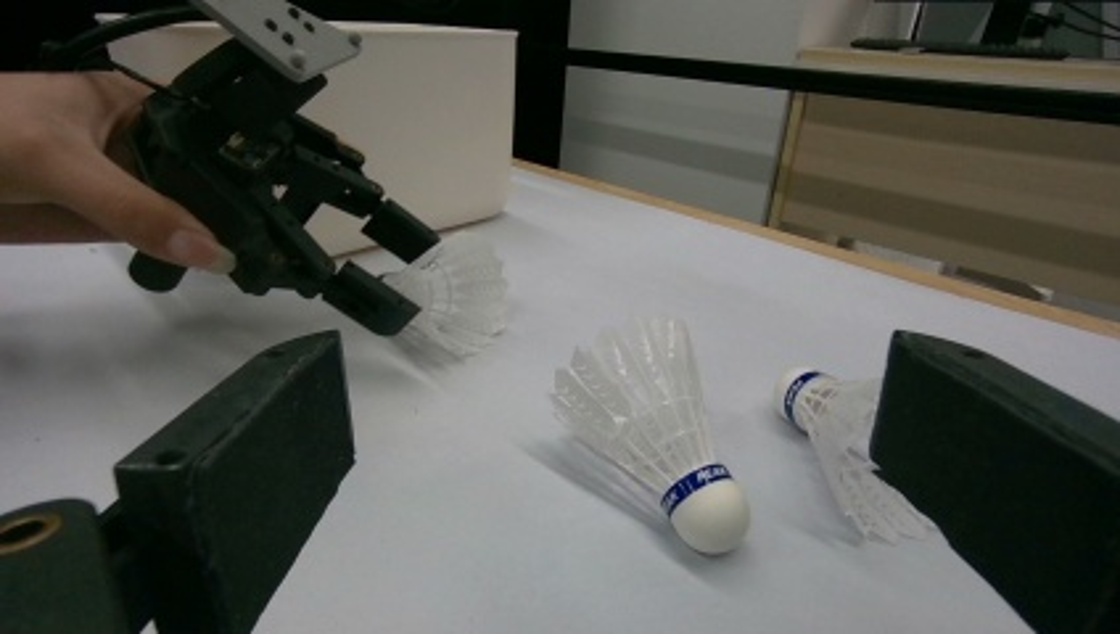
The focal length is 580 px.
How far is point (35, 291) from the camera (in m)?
0.340
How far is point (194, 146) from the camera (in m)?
0.233
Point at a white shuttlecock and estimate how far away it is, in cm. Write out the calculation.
Pixel: (627, 402)
Edges: (607, 330), (677, 533)
Size in the image = √((677 - 607)² + (533 - 330)²) = 215 px
True size ≈ 7.3 cm
Distance = focal length · true size / size in the image = 580 · 7.3 / 215 = 19.7 cm
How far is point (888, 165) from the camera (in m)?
1.310
